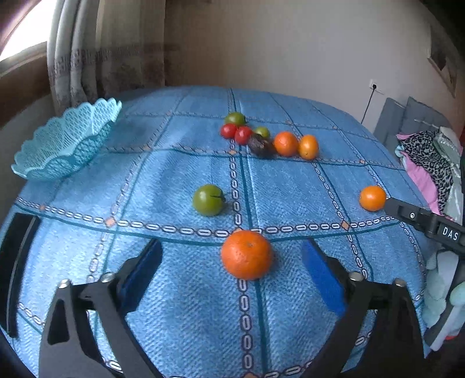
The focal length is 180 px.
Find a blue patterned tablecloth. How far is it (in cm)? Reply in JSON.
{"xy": [174, 180], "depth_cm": 19.5}
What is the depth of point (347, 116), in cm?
46.0
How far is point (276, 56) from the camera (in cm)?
90.2
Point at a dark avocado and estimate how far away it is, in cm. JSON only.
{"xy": [260, 145], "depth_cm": 23.1}
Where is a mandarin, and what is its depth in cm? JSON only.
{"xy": [246, 254], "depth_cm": 11.6}
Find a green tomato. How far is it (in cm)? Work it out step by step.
Pixel: (208, 200)
Endpoints: (192, 200), (225, 200)
Size in the image = 225 - 192 = 33 px
True size ≈ 3.0 cm
Distance from the camera = focal length · true size / size in the image = 180 · 3.0 / 33 = 16.4 cm
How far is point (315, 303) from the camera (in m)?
0.113
